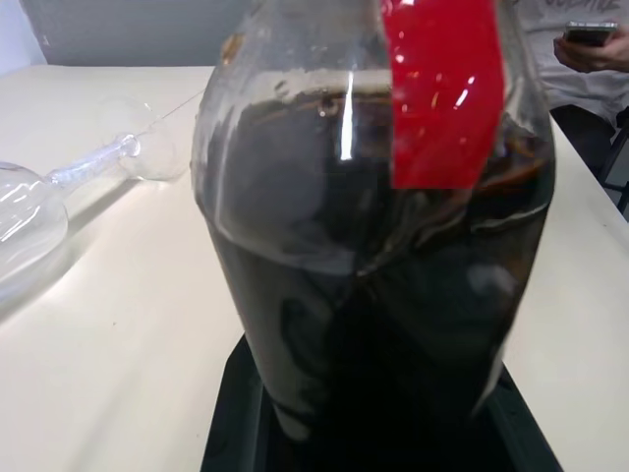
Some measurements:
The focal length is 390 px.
Depth reading at the spot at column 519, row 423? [centimeters] Answer: 6.3 centimetres.
Say the depth of the spot at column 129, row 367. [centimeters] Answer: 17.9 centimetres.
Please tell me the depth of the spot at column 193, row 341 as seen from the camera. [centimeters] Answer: 18.9 centimetres.
Which lies at a shorter distance from the camera: the spot at column 81, row 429 or the spot at column 121, row 265? Answer: The spot at column 81, row 429.
How far is the spot at column 37, row 309 from where the picture was taken? [centimeters] Answer: 21.2 centimetres.
From where this photo was taken, how far away is the spot at column 501, row 427? [centimeters] Answer: 6.3 centimetres.
